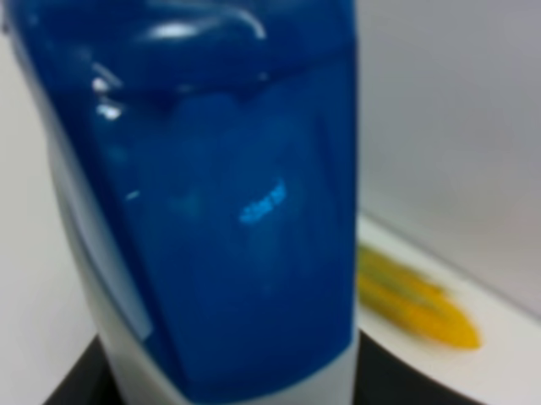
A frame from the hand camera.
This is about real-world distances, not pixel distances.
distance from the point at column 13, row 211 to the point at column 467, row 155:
36.1 centimeters
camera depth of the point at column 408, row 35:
31.4 centimeters
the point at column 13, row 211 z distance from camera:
43.3 centimeters
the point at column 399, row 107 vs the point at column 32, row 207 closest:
the point at column 399, row 107
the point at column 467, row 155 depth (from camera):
34.6 centimeters
